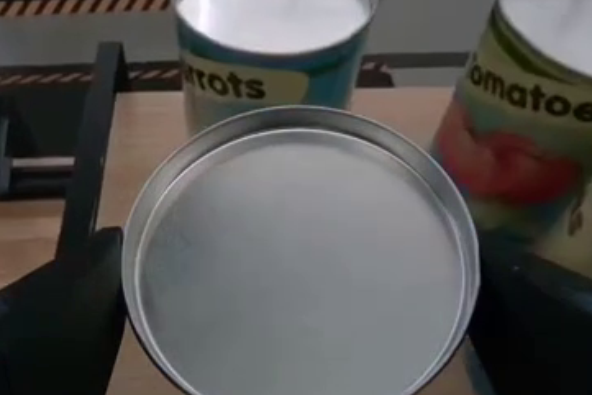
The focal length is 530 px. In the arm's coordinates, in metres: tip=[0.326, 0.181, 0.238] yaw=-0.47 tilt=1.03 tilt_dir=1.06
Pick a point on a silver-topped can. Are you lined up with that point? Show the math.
Silver-topped can: at (299, 267)
Where the gripper would land, going straight down: (299, 258)
Gap right in the picture ~ 0.000 m
Gap up in the picture ~ -0.006 m
Picture right, in the arm's axes = (cos(yaw), sin(yaw)) = (cos(-0.47), sin(-0.47)) = (0.892, -0.453)
Picture up, in the arm's axes = (-sin(yaw), cos(yaw)) = (0.453, 0.892)
Move = gap right * picture right + gap up * picture up = 0.000 * (0.892, -0.453) + (-0.006) * (0.453, 0.892) = (-0.003, -0.005) m
Target = tip + move = (0.326, 0.181) + (-0.003, -0.005) = (0.323, 0.176) m
Distance to move = sqrt((-0.003)**2 + (-0.005)**2) = 0.006 m
Lined up (within 0.02 m)? 0.006 < 0.02, so yes
